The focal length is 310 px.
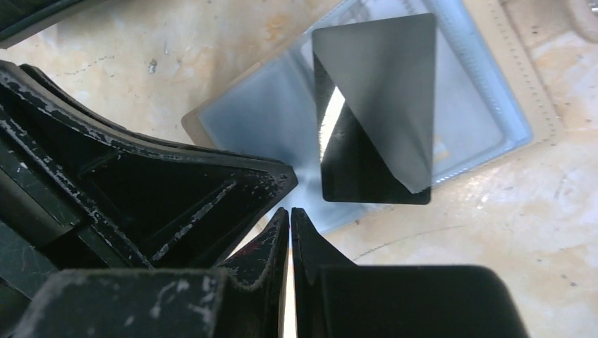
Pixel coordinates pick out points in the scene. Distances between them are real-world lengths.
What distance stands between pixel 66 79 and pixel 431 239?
10.36 inches

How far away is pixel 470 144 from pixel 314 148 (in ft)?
0.25

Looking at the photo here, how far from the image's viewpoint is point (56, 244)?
9.0 centimetres

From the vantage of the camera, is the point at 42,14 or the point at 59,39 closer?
the point at 42,14

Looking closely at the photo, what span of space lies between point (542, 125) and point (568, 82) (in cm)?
1.9

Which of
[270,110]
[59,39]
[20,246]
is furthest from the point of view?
[59,39]

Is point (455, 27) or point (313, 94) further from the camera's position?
point (313, 94)

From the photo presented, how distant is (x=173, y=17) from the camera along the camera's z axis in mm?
175

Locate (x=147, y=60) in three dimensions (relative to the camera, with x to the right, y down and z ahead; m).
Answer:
(-0.094, -0.069, 0.188)

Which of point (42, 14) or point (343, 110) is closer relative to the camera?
point (343, 110)

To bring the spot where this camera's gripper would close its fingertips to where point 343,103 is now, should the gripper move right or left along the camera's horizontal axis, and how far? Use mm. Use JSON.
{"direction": "right", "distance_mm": 26}

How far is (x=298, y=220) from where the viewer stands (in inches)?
4.88

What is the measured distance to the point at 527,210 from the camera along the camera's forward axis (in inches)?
5.63

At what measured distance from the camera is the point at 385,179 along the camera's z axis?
0.508 ft

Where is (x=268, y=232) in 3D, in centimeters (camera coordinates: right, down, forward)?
(-1.1, 2.2, 10.8)

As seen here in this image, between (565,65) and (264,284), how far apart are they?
0.15m

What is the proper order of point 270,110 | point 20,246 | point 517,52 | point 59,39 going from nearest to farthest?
1. point 20,246
2. point 517,52
3. point 270,110
4. point 59,39

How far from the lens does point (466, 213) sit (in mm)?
153

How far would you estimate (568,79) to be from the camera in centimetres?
12.5

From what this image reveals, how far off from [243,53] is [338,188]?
9.0cm

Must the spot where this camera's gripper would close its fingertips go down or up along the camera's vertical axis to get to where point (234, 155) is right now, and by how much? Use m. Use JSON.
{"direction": "up", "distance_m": 0.028}

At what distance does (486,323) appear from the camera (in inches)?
1.18

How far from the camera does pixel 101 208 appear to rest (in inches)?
3.79

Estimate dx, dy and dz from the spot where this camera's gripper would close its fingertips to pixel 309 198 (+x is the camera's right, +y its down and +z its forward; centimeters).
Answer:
(1.0, -0.5, 2.7)

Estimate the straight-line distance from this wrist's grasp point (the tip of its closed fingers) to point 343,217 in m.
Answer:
0.04

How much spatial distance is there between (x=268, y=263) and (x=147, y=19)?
173 mm

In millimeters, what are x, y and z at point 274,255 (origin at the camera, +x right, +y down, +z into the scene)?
(-7, 25, 88)
